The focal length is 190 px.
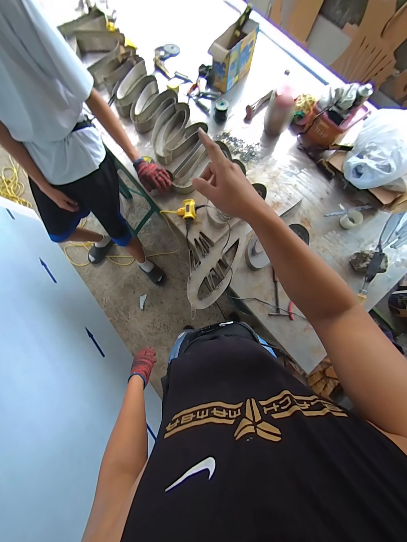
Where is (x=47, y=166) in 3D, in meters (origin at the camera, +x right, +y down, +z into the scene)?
(-0.684, -0.460, 0.846)

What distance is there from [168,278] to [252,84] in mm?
1350

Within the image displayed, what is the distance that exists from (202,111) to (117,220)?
0.71 meters

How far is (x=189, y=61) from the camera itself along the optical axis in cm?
105.4

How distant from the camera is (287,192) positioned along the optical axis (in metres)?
0.92

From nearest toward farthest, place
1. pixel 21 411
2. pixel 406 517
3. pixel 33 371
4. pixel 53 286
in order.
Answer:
pixel 406 517
pixel 21 411
pixel 33 371
pixel 53 286

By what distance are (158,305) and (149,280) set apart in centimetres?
21.6

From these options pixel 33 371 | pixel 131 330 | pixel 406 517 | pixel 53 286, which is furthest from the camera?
pixel 131 330

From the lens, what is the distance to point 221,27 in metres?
1.14

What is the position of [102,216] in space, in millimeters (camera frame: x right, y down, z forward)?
(-540, -294, 1036)

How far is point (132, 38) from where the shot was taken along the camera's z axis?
3.599ft

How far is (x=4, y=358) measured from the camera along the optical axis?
2.469 ft

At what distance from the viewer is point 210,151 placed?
33.3 centimetres

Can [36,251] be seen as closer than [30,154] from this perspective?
No

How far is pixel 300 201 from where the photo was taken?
2.957 ft

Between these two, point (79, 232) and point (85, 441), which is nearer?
point (85, 441)

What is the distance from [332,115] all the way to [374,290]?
0.77 m

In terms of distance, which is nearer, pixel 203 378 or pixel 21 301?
pixel 203 378

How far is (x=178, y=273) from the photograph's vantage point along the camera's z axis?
1.59 metres

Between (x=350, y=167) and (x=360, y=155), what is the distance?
0.17m

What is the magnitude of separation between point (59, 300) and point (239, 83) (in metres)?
1.66

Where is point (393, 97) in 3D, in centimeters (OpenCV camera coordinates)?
(135.5, -124.0, 137.8)

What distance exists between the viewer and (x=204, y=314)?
1.53 meters
